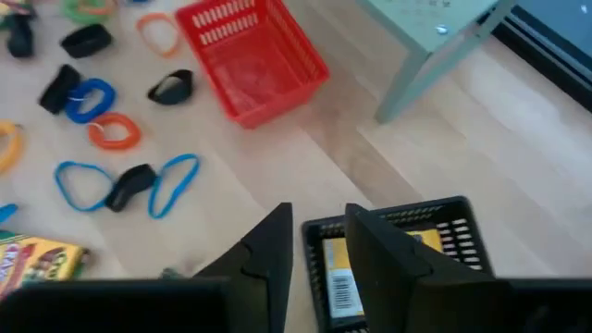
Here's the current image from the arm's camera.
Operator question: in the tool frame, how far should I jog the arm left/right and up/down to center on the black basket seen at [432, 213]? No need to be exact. 12 centimeters to the right, 9 centimeters down.
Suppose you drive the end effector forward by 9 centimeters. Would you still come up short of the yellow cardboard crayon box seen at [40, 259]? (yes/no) Yes.
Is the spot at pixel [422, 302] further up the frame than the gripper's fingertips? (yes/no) No.
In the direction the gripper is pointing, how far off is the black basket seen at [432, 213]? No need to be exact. About 15 centimeters.
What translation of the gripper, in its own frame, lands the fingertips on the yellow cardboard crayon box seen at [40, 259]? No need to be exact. 25 centimeters to the left, 13 centimeters down, 14 centimeters forward.
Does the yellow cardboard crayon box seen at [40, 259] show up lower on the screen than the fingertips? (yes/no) Yes.
